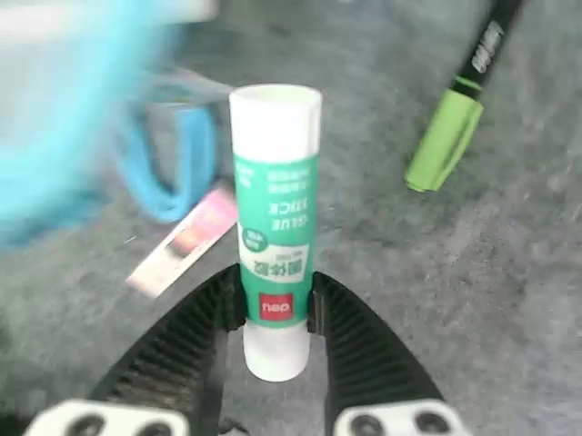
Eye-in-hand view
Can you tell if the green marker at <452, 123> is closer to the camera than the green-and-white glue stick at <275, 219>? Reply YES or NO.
NO

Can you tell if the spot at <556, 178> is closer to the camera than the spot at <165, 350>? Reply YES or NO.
NO

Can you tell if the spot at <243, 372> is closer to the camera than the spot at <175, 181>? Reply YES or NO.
NO

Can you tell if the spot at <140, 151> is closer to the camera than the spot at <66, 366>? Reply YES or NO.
YES

